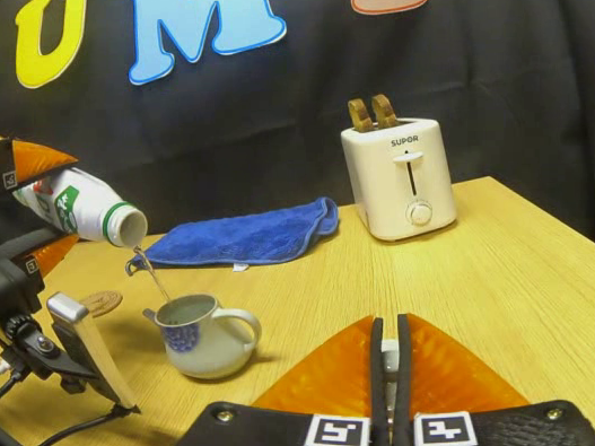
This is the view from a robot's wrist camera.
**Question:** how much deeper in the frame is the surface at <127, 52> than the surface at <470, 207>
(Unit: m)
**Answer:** 0.146 m

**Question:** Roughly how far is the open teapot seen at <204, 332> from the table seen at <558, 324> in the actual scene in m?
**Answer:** 0.281 m

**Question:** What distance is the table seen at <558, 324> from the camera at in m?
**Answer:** 0.225 m

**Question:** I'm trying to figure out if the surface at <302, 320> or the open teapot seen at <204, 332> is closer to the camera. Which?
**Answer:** the open teapot seen at <204, 332>

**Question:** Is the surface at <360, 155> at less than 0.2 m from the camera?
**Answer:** no

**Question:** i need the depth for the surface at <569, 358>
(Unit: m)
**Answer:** 0.186 m

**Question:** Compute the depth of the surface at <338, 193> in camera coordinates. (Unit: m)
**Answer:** 0.757 m

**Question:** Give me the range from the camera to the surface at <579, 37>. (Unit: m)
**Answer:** 0.392 m

